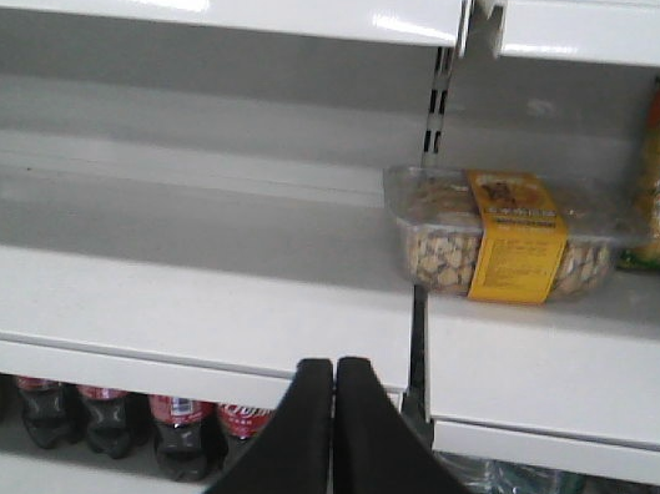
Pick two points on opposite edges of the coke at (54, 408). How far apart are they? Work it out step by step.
True size ≈ 7.2 cm
Edge pixels: (22, 414), (80, 404)
Size in the image = √((80 − 22)² + (414 − 404)²) = 59 px
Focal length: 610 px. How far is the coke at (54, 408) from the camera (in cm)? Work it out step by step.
Distance = focal length × true size ÷ size in the image = 610 × 7.2 ÷ 59 = 74.4 cm
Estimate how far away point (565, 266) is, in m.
0.569
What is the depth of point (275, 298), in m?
0.595
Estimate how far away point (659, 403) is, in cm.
48.7
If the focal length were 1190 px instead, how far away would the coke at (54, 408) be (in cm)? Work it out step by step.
Distance = focal length × true size ÷ size in the image = 1190 × 7.2 ÷ 59 = 145.2 cm
